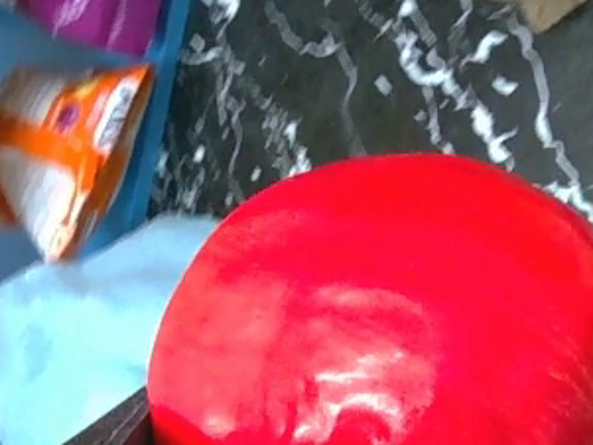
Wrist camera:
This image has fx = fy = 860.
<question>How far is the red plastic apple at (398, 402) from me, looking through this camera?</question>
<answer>About 10.0 centimeters from the camera.</answer>
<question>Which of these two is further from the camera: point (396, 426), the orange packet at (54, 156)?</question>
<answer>The orange packet at (54, 156) is the more distant one.</answer>
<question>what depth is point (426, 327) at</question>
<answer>The camera is 10.2 centimeters from point (426, 327).</answer>
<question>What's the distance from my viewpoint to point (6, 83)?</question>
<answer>About 52.8 centimeters from the camera.</answer>
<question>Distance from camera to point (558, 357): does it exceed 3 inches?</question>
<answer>Yes.</answer>
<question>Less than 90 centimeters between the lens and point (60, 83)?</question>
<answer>Yes.</answer>
